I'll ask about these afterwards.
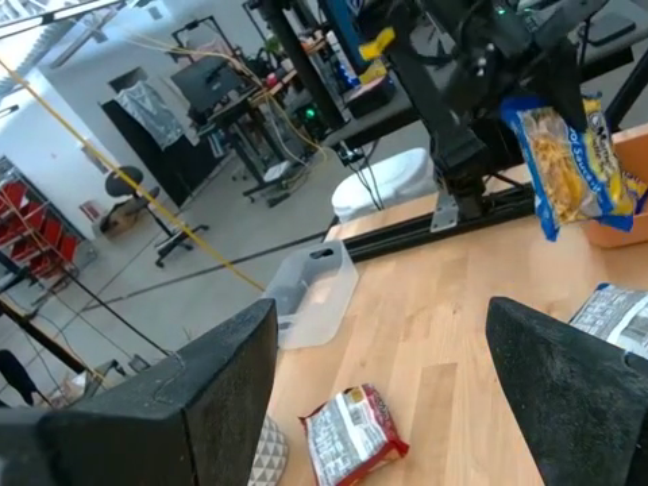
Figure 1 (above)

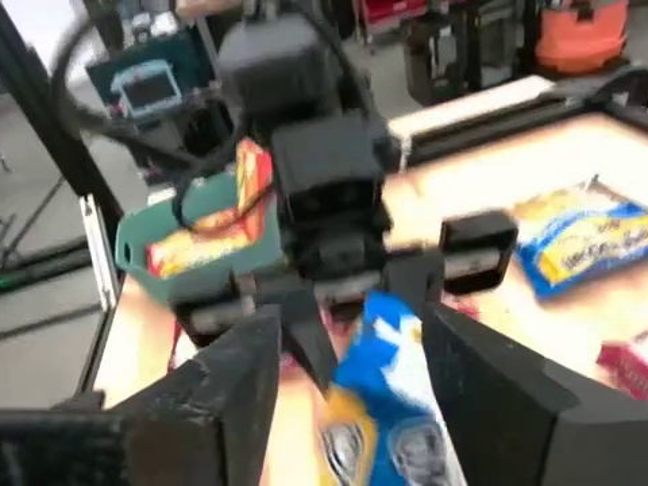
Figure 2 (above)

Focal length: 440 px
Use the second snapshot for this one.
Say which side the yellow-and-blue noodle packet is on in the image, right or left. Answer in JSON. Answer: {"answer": "right"}
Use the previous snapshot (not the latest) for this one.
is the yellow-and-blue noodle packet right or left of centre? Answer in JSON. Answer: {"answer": "right"}
